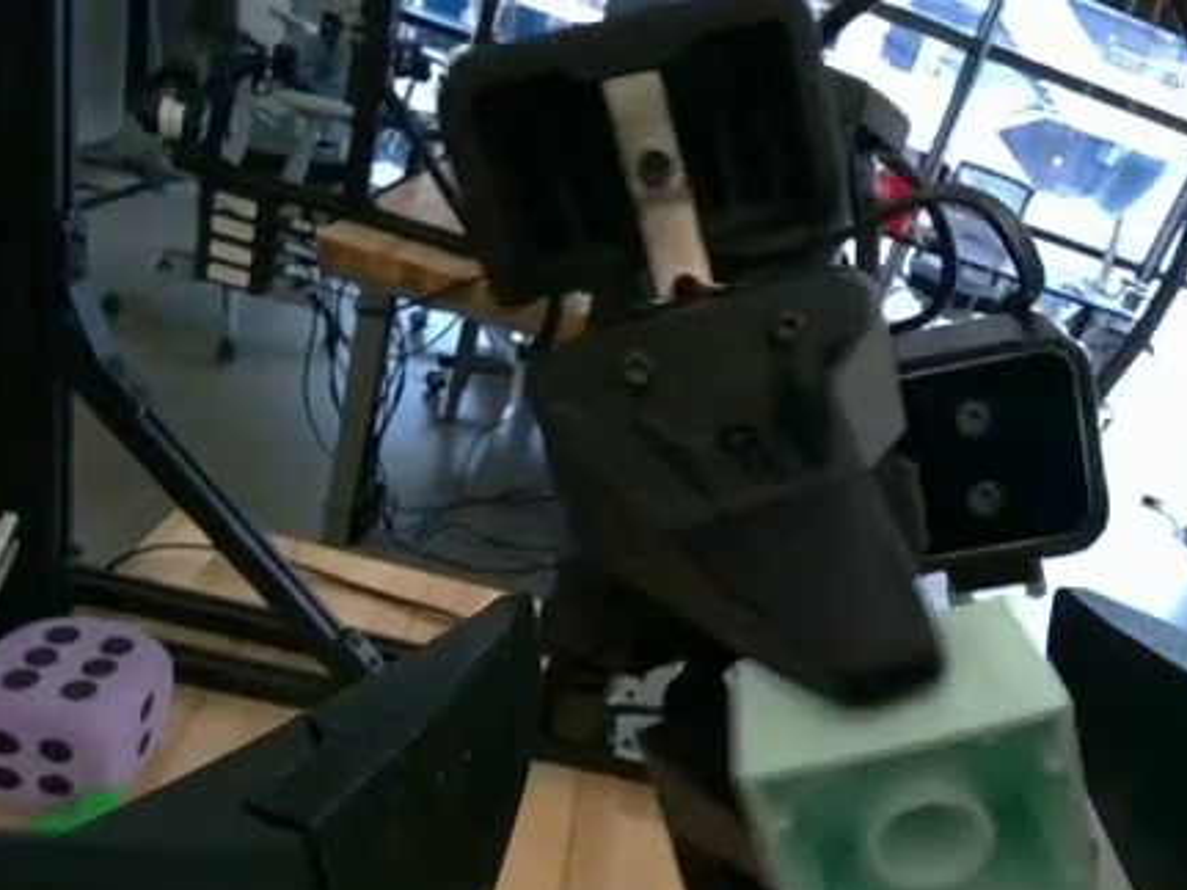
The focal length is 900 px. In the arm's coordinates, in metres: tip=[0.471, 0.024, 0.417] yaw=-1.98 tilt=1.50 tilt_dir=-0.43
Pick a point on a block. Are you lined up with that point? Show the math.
Block: at (918, 786)
Going straight down, the gripper lands at: (817, 644)
Gap right in the picture ≈ 0.006 m
Gap up in the picture ≈ -0.028 m
Picture right, in the arm's axes = (cos(yaw), sin(yaw)) = (cos(-1.98), sin(-1.98)) = (-0.398, -0.917)
Picture up, in the arm's axes = (-sin(yaw), cos(yaw)) = (0.917, -0.398)
Move = gap right · picture right + gap up · picture up = 0.006 · (-0.398, -0.917) + (-0.028) · (0.917, -0.398) = (-0.028, 0.006) m
Goal = tip + move = (0.471, 0.024) + (-0.028, 0.006) = (0.443, 0.030) m
Length of the move = √((-0.028)² + 0.006²) = 0.029 m
Lined up (within 0.02 m)? 0.029 ≥ 0.02, so no
